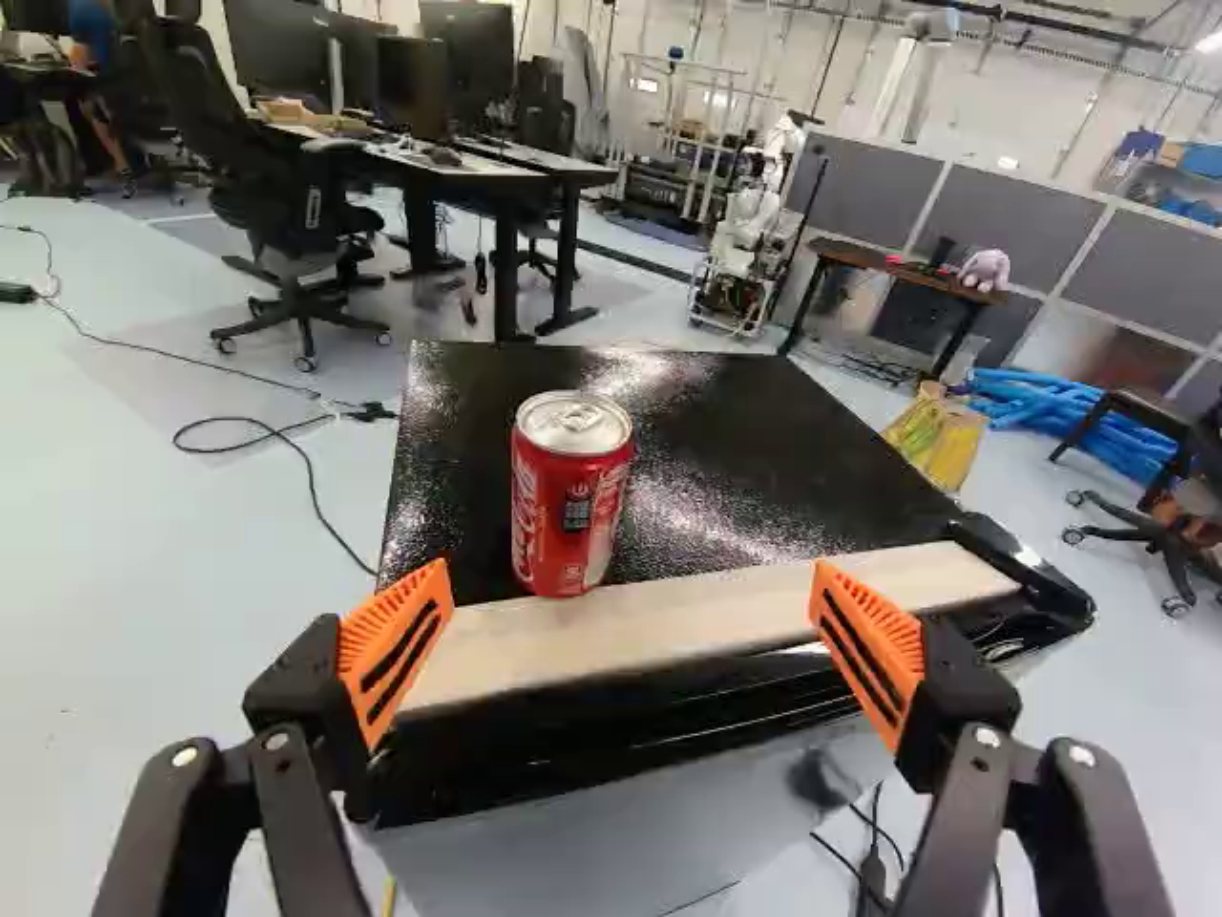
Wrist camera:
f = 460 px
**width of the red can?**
Close to 54mm.

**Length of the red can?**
Approximately 112mm.

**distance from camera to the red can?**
Approximately 201mm.

